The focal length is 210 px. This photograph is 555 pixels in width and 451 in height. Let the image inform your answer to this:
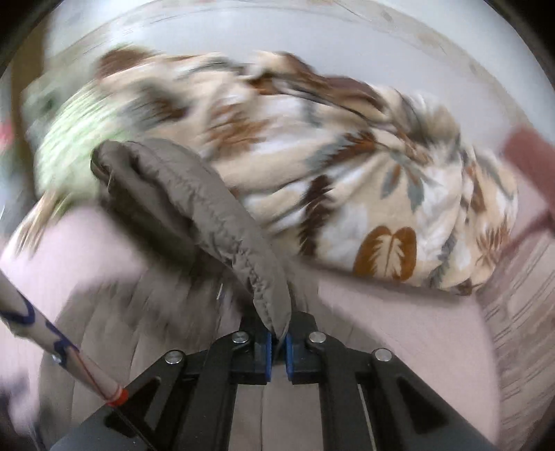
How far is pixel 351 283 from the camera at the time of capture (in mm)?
377

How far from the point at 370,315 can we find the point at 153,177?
0.37 m

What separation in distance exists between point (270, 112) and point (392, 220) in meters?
0.27

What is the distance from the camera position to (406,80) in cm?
34.8

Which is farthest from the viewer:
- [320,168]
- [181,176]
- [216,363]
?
[320,168]

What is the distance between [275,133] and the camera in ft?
1.03

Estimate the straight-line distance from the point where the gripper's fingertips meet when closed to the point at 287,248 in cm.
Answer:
23.2

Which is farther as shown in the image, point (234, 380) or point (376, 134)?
point (376, 134)

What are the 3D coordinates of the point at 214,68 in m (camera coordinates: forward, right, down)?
(0.317, -0.123, -0.346)

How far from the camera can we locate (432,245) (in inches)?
11.66

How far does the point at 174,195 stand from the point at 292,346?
0.10m

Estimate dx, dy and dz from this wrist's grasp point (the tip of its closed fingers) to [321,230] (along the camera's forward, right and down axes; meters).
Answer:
(0.205, 0.072, -0.050)

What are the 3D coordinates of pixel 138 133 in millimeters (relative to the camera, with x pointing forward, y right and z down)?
(243, -206, -160)

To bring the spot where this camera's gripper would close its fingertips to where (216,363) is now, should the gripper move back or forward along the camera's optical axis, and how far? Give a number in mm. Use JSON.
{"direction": "back", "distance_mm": 69}

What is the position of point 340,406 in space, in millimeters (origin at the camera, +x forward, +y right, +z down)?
(42, 18, 45)

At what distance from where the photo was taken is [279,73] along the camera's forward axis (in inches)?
12.79

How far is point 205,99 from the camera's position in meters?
0.29

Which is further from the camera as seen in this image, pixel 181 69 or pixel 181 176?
pixel 181 69

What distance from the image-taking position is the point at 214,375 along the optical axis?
54 millimetres

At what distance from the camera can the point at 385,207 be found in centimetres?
31.1

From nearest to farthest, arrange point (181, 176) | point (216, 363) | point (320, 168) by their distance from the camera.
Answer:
1. point (216, 363)
2. point (181, 176)
3. point (320, 168)

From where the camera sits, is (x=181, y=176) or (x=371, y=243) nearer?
(x=181, y=176)

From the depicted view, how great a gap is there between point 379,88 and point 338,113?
0.476 ft

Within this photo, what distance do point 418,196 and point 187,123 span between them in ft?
1.31

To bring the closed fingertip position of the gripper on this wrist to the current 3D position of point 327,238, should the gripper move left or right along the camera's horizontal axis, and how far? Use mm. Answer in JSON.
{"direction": "right", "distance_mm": 83}

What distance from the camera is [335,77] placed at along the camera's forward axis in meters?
0.32

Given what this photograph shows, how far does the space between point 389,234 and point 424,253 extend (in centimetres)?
7.5
